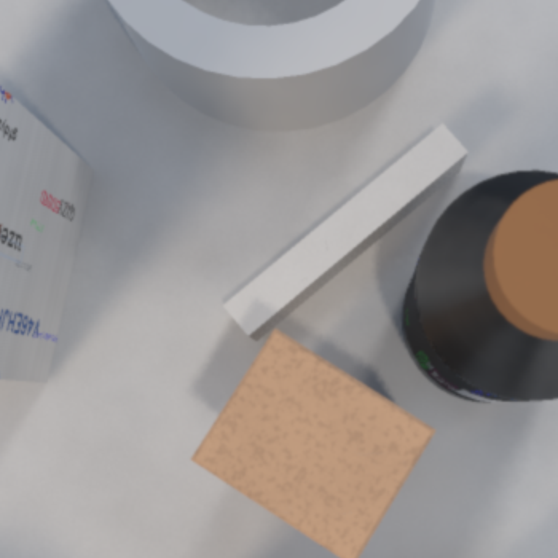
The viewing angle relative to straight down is 10°.
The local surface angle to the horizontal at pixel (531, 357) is 60°.
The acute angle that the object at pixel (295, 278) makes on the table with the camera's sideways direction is 40°.
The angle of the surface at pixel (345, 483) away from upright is 90°.
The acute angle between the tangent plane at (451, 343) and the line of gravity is 30°.
